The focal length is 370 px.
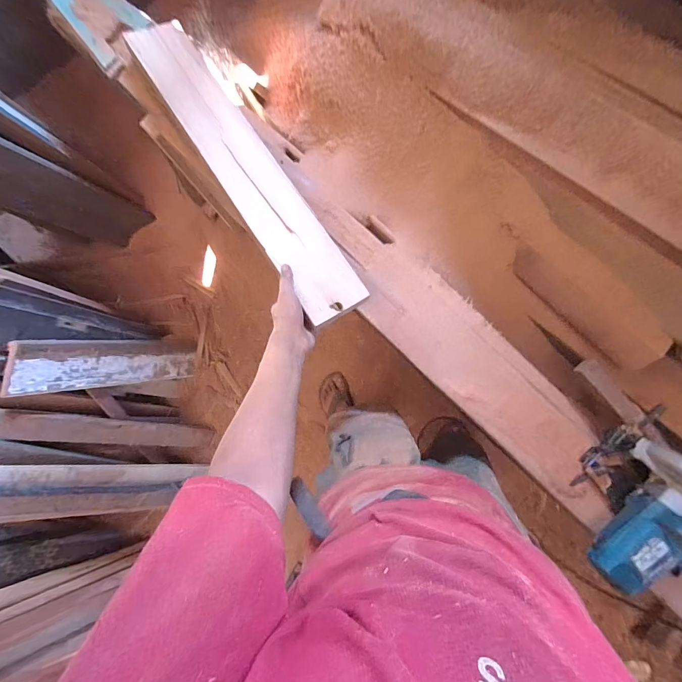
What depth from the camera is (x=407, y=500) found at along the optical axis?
383 millimetres

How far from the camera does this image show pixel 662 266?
638 millimetres

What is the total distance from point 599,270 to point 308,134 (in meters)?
0.672

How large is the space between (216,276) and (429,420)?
1.014 metres

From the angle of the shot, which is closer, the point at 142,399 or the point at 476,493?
the point at 476,493

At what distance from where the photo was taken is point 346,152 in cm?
81.7

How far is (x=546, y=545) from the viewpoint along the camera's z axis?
4.721ft

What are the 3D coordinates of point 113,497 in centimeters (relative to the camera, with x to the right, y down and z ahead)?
(-68.6, 47.3, 113.0)

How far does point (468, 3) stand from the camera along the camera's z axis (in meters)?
0.707

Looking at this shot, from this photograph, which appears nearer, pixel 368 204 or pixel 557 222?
pixel 557 222

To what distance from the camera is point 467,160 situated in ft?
2.460

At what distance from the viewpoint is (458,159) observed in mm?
756

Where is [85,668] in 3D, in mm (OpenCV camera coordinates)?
(-105, 135, 154)

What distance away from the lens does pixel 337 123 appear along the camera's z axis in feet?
2.645

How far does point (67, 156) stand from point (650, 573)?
159.8 cm

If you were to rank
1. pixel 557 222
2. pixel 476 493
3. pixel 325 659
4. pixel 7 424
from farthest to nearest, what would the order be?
pixel 7 424, pixel 557 222, pixel 476 493, pixel 325 659

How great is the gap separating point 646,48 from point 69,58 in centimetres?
164.5

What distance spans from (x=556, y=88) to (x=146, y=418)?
138.6 cm

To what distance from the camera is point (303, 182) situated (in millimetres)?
764

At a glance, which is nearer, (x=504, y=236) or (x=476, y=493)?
(x=476, y=493)

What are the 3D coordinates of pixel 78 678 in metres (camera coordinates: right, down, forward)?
(-0.105, 0.135, 0.150)

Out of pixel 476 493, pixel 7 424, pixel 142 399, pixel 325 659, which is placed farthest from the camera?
pixel 142 399

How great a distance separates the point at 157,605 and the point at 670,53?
107.6 cm
